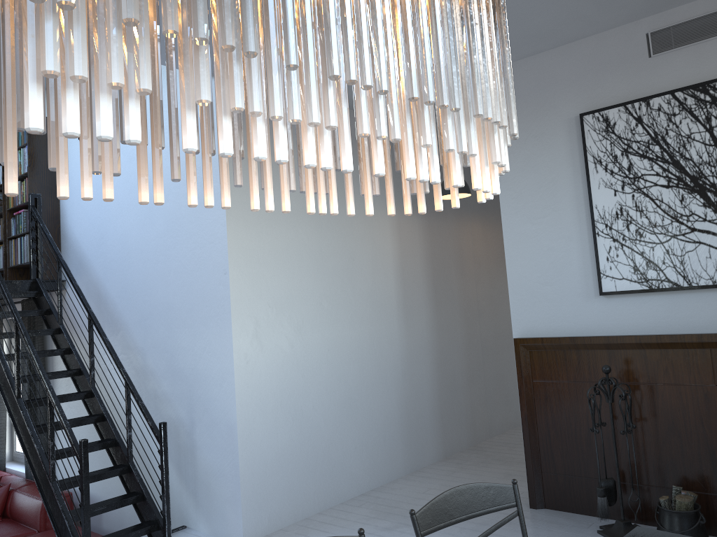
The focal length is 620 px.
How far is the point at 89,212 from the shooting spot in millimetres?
5728

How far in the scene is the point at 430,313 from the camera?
20.2 ft

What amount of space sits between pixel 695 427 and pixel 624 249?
118 centimetres

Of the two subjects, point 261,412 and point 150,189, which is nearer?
point 261,412

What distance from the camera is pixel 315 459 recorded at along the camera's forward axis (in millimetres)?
4763

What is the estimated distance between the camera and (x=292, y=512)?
4528mm

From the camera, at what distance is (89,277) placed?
18.7 ft

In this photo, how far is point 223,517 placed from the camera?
14.2ft

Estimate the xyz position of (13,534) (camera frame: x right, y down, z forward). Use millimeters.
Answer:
(-2911, 2459, 5237)

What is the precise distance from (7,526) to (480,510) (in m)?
5.13

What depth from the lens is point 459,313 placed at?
6579 millimetres

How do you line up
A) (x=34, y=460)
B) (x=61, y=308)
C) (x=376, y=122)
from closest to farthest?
(x=376, y=122) < (x=34, y=460) < (x=61, y=308)

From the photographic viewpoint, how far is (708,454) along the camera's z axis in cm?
378

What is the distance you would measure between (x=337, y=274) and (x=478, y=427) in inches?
103

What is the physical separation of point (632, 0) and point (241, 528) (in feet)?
14.0

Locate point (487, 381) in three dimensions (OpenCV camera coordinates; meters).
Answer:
(1.43, 1.52, 6.85)

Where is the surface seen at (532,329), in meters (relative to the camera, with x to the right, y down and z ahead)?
(1.28, 0.64, 4.58)

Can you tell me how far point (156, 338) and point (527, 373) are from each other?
2.88 metres

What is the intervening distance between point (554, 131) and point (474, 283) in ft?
8.83

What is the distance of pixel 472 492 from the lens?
1.98m

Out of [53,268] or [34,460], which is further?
[53,268]

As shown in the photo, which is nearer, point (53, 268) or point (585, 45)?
point (585, 45)

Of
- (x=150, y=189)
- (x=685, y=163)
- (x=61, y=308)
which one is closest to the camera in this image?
(x=685, y=163)
